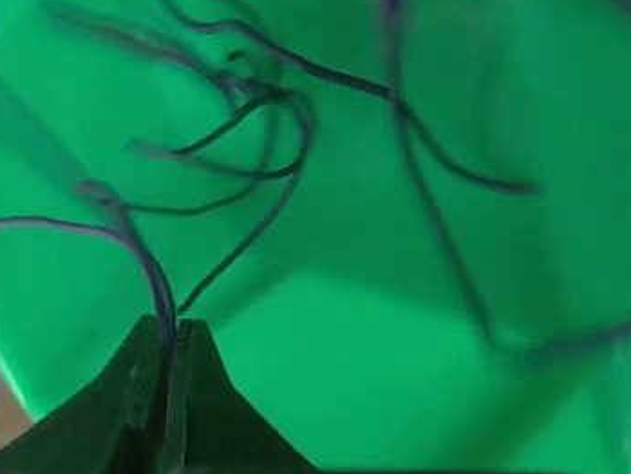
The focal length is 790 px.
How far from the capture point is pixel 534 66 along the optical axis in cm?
12.5

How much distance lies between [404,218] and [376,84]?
0.028m

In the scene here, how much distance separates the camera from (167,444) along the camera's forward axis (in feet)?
0.270

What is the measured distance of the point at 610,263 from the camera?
0.135 metres

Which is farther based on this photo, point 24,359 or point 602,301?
point 24,359

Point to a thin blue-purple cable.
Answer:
(40, 223)

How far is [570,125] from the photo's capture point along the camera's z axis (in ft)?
0.416

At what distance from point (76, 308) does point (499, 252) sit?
10.3 cm

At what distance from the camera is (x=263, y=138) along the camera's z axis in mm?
170

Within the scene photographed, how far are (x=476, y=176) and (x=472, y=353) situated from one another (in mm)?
39

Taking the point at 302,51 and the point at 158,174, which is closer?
the point at 302,51

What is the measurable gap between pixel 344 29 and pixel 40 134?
0.075 m

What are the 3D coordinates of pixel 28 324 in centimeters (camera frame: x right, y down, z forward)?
(-7.2, 2.2, 18.9)

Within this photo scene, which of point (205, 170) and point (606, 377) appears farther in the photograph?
point (205, 170)

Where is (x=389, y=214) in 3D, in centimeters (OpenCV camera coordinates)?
(1.4, -0.5, 16.2)

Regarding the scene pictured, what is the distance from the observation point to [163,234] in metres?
0.183

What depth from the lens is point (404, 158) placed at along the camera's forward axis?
153mm

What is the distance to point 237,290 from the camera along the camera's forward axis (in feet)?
0.605
